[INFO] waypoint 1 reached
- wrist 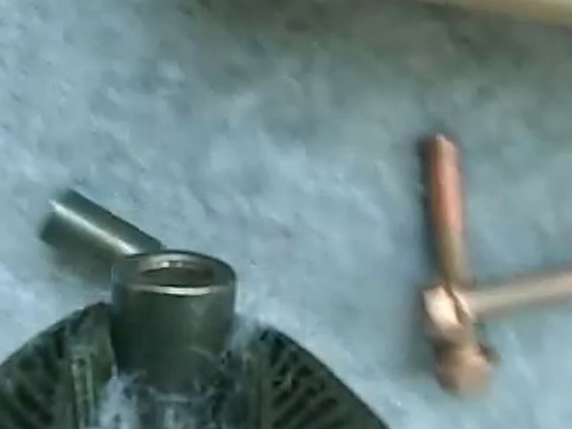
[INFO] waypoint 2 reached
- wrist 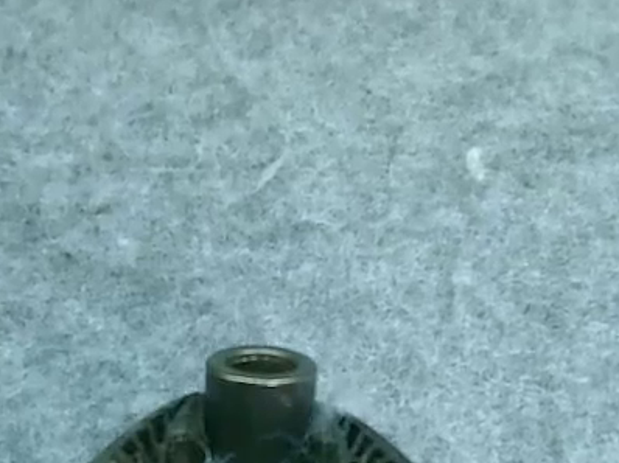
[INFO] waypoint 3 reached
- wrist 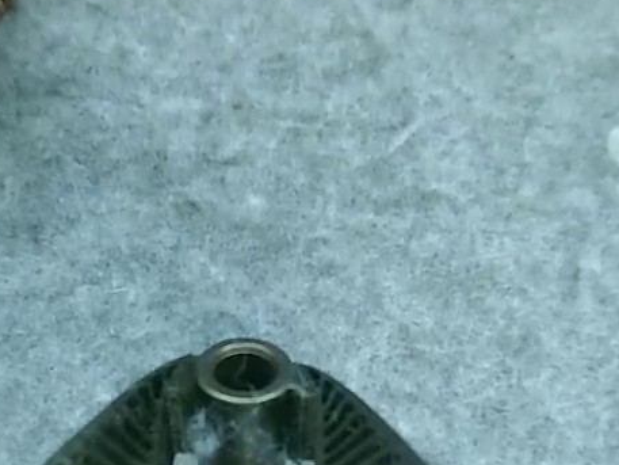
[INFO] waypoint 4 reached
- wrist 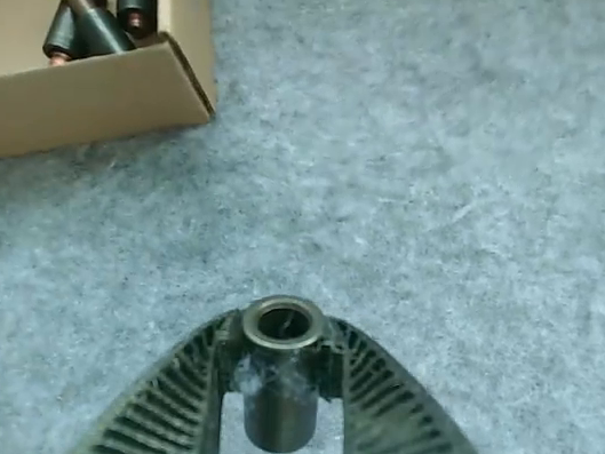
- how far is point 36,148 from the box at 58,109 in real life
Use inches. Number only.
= 1.4
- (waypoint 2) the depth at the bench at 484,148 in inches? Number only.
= 7.4
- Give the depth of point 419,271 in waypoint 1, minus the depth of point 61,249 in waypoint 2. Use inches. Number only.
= 2.0
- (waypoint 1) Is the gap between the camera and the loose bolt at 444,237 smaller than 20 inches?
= Yes.
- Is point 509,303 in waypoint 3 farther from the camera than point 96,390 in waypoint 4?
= No.
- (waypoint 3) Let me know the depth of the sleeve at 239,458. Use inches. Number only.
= 4.3
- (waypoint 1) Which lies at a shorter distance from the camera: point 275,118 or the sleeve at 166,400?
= sleeve at 166,400
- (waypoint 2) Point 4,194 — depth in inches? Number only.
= 7.5
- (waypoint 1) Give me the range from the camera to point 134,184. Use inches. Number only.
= 9.1
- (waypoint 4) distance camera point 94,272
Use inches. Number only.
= 8.4
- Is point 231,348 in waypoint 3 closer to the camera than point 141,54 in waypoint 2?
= Yes.
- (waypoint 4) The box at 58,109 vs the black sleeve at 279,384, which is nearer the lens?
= black sleeve
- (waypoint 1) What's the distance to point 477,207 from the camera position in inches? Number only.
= 9.1
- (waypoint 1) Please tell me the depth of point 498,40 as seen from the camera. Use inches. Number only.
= 8.7
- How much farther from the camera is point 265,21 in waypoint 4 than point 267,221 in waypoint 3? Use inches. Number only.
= 3.4
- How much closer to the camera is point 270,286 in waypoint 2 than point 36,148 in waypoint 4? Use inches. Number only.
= 2.2
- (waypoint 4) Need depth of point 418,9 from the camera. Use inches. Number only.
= 9.3
